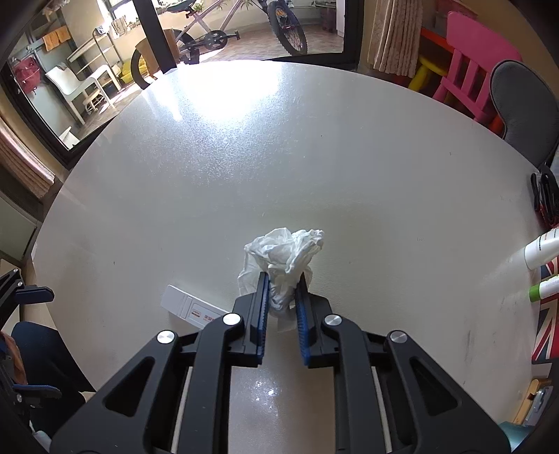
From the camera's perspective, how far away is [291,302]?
108mm

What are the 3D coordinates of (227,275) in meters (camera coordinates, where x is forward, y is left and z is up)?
(0.153, 0.039, -0.036)

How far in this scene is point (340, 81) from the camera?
25.3 centimetres

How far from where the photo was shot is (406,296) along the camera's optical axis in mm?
131

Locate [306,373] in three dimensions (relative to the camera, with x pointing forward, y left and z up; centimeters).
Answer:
(11.8, -1.8, -9.8)

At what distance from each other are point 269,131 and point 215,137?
6.2cm

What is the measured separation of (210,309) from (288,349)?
5.9cm

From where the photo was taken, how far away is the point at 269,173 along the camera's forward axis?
7.44 inches

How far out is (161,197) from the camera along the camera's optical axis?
0.194 m

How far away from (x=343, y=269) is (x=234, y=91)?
28.1 centimetres

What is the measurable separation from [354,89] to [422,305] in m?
0.274

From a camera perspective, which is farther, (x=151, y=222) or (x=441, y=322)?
(x=151, y=222)

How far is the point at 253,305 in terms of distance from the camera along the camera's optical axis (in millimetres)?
90

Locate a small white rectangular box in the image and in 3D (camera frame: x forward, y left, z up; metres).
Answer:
[190, 308], at (0.136, 0.064, -0.059)

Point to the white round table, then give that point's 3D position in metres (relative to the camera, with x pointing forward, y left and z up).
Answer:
(244, 167), at (0.196, 0.034, 0.055)

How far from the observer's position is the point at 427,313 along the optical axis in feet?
0.403

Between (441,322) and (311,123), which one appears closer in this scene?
(441,322)

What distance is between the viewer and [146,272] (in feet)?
0.527

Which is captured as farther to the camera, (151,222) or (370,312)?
(151,222)

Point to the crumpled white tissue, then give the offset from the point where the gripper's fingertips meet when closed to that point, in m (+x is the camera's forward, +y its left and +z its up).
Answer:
(285, 253), offset (-0.016, -0.002, 0.022)
